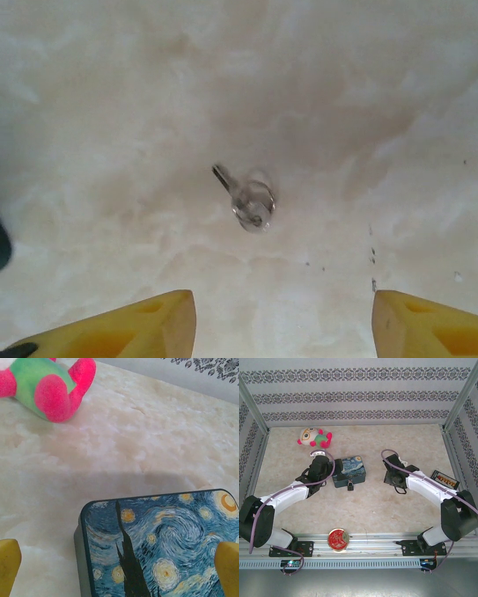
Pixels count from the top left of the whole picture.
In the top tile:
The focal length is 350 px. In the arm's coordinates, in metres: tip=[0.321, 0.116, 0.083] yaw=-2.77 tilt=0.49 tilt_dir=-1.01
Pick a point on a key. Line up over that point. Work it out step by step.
Key: at (251, 198)
Going straight down, the gripper lands at: (298, 254)
Error right in the picture ≈ -0.024 m
Error up in the picture ≈ 0.027 m
Picture right, in the arm's axes = (cos(yaw), sin(yaw)) = (cos(-2.77), sin(-2.77)) = (-0.932, -0.363)
Picture up, in the arm's axes = (-sin(yaw), cos(yaw)) = (0.363, -0.932)
Move = error right * picture right + error up * picture up = -0.024 * (-0.932, -0.363) + 0.027 * (0.363, -0.932) = (0.032, -0.016) m
Goal = tip + move = (0.321, 0.116) + (0.032, -0.016) = (0.353, 0.100) m
Length of the move = sqrt(0.032^2 + (-0.016)^2) = 0.036 m
Lined up already (within 0.02 m)? 0.036 >= 0.02, so no
